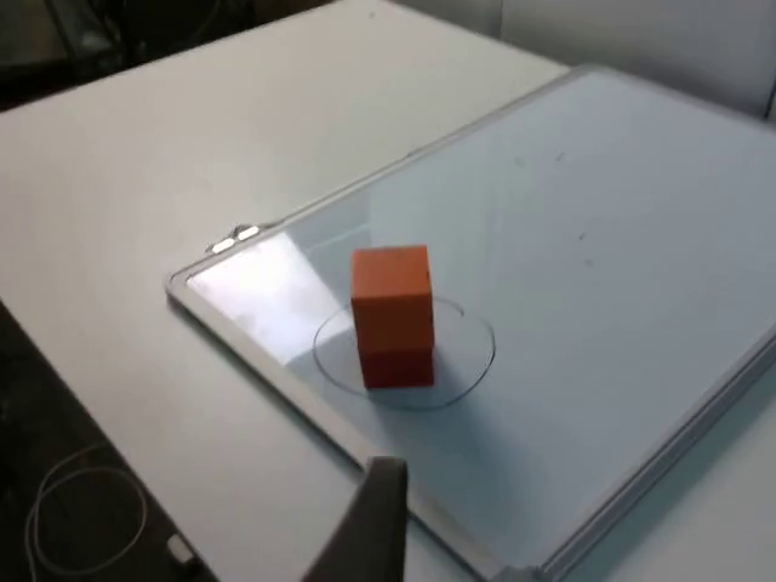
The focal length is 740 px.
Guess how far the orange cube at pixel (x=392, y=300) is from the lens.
about 450 mm
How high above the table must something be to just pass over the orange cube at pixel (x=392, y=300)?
about 103 mm
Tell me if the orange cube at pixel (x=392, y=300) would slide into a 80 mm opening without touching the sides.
yes
